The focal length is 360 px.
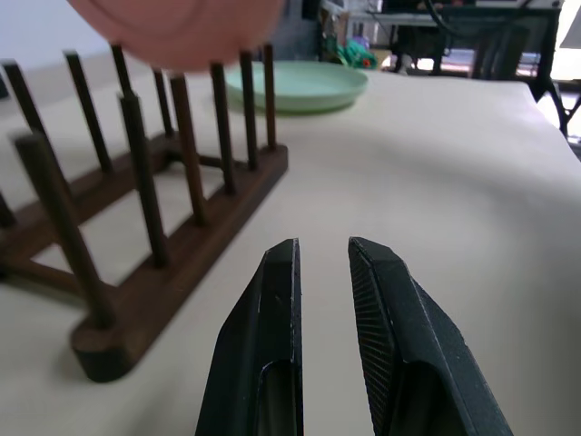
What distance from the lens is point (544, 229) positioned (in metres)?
0.248

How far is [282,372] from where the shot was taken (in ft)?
0.196

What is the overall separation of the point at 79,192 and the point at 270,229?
0.446 feet

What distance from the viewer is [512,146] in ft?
1.219

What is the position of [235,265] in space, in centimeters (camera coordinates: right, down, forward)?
(-3.3, 2.8, 21.6)

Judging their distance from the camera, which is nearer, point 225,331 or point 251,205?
point 225,331

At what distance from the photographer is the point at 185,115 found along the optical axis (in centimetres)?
17.8

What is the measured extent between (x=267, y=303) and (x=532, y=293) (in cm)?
19.1

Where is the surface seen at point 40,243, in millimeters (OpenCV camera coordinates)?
(-155, 15, 220)

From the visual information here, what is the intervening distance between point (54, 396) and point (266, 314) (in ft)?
0.434

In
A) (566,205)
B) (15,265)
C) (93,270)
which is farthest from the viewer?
(566,205)

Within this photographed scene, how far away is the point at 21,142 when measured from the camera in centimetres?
11.2

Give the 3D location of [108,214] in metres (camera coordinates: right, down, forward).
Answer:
(-0.132, -0.004, 0.259)

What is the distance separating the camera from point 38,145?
4.50 inches

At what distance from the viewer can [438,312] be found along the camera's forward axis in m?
0.068

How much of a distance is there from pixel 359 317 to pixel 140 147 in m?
0.118

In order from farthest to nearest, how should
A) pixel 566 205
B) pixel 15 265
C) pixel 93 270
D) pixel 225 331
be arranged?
pixel 566 205 → pixel 15 265 → pixel 93 270 → pixel 225 331

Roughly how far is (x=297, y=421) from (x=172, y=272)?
13.3 cm

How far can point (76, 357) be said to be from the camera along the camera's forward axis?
0.148 metres

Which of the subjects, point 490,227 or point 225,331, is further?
point 490,227

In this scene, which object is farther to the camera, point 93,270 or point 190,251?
point 190,251

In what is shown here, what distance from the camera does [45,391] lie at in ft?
0.480

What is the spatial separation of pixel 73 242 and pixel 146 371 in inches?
2.58
